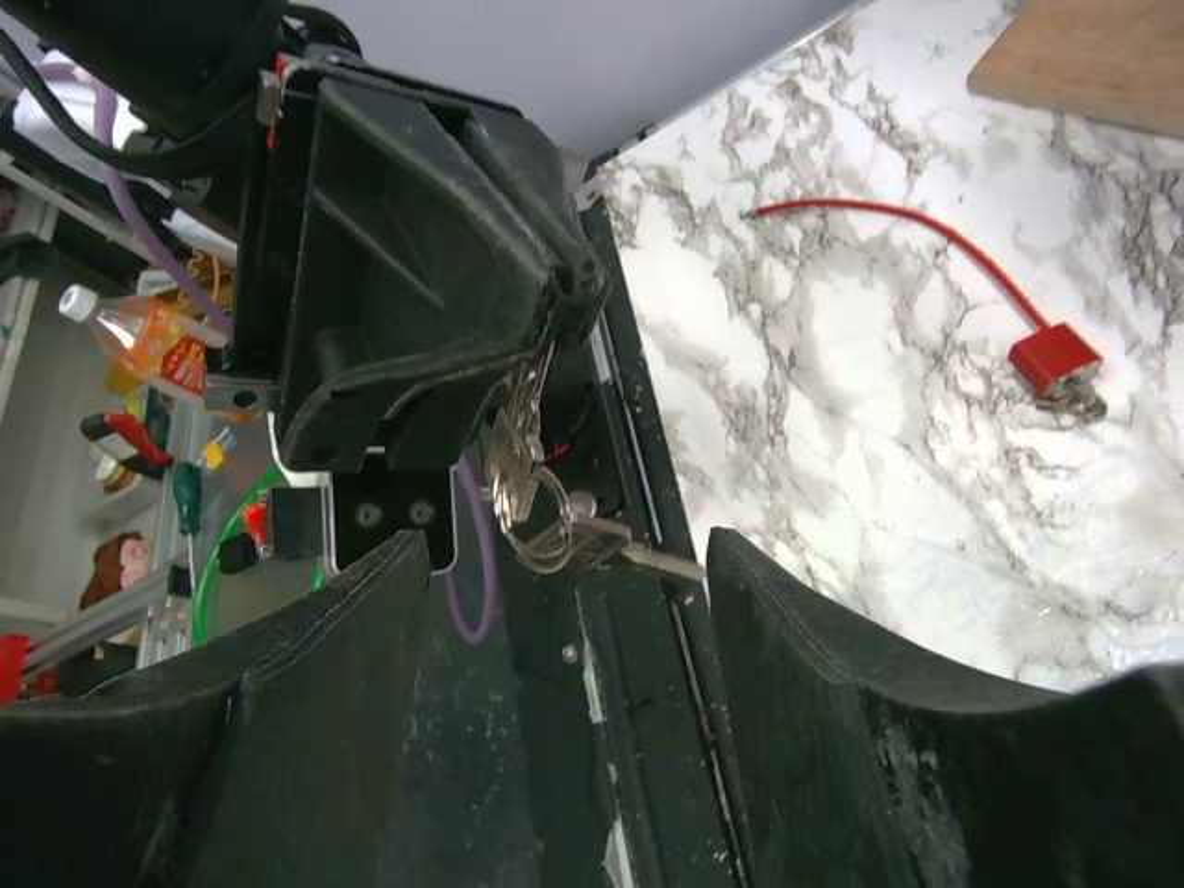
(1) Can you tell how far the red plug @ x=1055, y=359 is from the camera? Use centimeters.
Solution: 38.7 centimeters
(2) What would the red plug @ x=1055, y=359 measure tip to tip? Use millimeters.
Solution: 56 millimeters
